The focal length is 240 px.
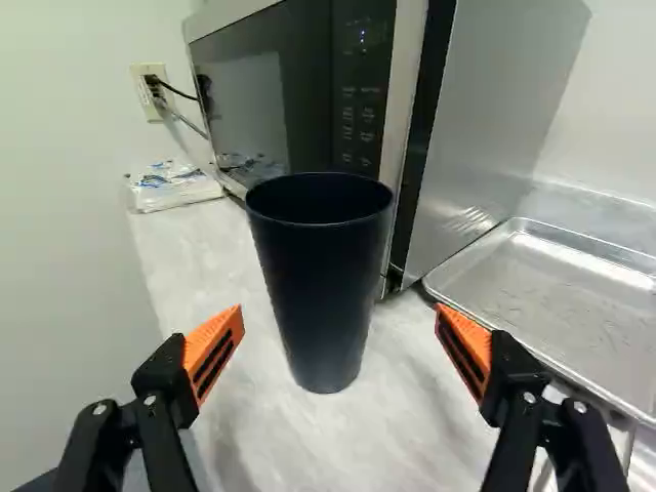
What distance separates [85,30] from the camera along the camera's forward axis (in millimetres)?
440

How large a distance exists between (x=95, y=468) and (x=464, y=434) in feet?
0.731

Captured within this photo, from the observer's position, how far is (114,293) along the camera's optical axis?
679 millimetres

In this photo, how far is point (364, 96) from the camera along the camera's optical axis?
186mm

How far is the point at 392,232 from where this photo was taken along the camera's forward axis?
217 millimetres

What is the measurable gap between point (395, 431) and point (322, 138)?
0.266 metres

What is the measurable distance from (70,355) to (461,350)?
3.277ft

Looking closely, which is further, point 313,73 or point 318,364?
point 313,73

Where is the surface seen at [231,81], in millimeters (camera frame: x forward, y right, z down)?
(348, -152, -250)

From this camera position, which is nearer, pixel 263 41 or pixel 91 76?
pixel 263 41

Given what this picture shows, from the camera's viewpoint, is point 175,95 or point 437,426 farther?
point 175,95

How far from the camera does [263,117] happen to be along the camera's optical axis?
31.5 cm

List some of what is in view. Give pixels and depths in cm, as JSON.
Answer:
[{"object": "wrapped packet", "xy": [175, 187], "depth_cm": 53.4}, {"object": "shallow metal tray", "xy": [574, 292], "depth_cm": 32.1}, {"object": "microwave", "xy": [309, 103], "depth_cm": 23.8}]

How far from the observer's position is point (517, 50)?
214 millimetres

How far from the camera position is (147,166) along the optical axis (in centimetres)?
61.1

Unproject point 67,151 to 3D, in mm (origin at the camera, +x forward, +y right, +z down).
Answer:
(499, -571, -221)

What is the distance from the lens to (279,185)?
0.173 meters

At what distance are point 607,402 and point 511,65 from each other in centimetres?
30.1
